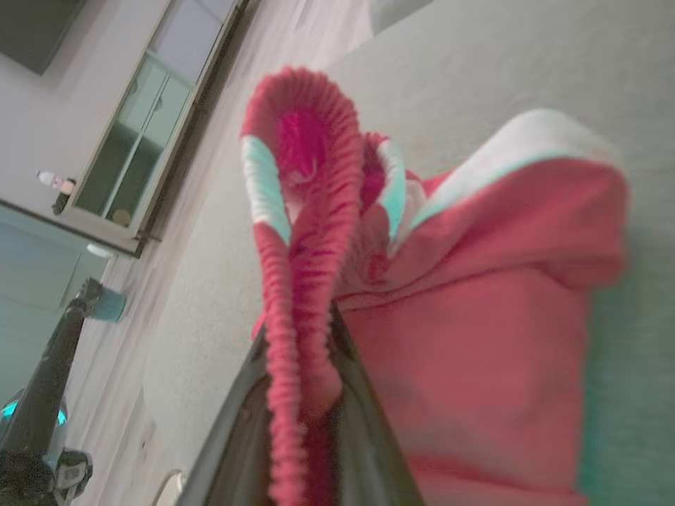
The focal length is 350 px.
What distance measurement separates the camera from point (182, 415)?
1.074ft

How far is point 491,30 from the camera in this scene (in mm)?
229

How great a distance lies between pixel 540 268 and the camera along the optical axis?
0.121 meters

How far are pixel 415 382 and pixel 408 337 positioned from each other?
16mm

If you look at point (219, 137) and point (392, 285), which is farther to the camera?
point (219, 137)

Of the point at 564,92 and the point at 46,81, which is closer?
the point at 564,92

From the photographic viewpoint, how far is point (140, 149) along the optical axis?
2028 mm

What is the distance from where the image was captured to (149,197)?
204.9 centimetres

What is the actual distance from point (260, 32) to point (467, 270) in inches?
96.36

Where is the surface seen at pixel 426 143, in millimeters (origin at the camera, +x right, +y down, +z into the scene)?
(53, -65, 221)

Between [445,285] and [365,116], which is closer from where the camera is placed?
[445,285]

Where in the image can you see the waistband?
[299, 232]

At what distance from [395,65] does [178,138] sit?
86.61 inches

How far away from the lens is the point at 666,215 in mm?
126

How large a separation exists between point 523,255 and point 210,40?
103.06 inches

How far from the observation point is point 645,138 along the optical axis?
14.0cm

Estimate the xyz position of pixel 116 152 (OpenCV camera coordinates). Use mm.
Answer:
(-1299, -595, 1950)

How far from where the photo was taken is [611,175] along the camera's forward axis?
0.115m
